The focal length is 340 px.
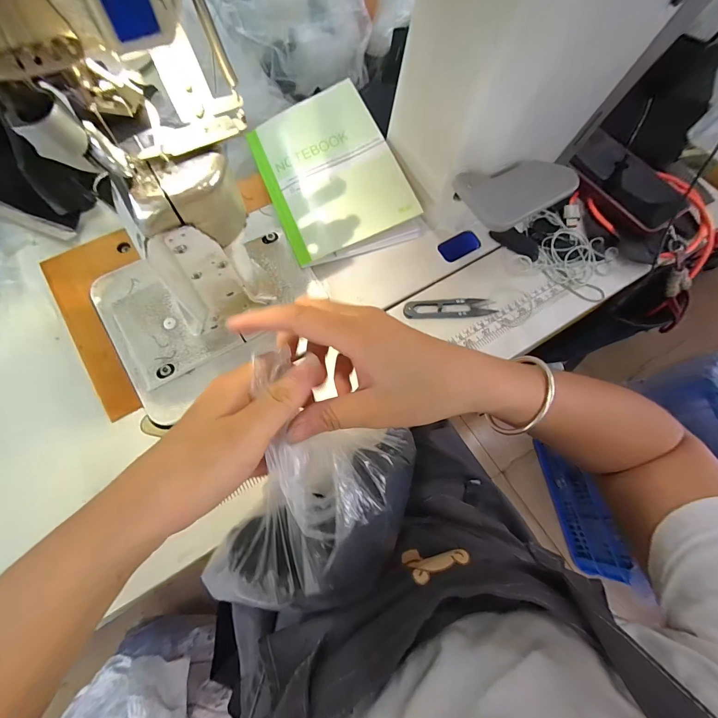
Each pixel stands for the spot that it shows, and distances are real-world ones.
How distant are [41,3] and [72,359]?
32.8 cm

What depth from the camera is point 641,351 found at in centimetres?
95.5

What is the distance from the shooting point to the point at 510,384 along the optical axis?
0.663 feet

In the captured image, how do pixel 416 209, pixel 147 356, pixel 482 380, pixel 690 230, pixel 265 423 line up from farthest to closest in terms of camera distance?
pixel 690 230 → pixel 416 209 → pixel 147 356 → pixel 482 380 → pixel 265 423

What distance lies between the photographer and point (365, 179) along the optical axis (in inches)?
14.95

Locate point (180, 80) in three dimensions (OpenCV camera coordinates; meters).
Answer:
(-0.098, -0.153, 0.187)

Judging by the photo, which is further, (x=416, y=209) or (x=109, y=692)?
(x=109, y=692)

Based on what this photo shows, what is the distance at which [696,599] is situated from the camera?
18.6 cm

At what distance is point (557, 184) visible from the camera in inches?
12.86

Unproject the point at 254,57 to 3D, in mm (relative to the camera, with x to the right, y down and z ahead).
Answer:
(-129, -373, 421)

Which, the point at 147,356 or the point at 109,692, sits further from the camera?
the point at 109,692

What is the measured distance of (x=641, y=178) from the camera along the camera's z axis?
53.0 cm

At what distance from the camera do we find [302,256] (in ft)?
1.208

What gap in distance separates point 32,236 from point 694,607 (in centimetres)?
66.9

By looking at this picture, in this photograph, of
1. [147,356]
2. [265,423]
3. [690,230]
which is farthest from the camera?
[690,230]

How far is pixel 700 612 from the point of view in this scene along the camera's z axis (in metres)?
0.182

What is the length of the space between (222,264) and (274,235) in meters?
0.135

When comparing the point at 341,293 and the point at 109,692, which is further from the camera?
the point at 109,692

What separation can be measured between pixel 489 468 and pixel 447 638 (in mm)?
894

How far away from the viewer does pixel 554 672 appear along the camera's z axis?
0.179 metres

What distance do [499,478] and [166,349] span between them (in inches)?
38.63

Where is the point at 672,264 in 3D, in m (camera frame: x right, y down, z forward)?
(0.365, -0.111, 0.396)

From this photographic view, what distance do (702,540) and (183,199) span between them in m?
0.362
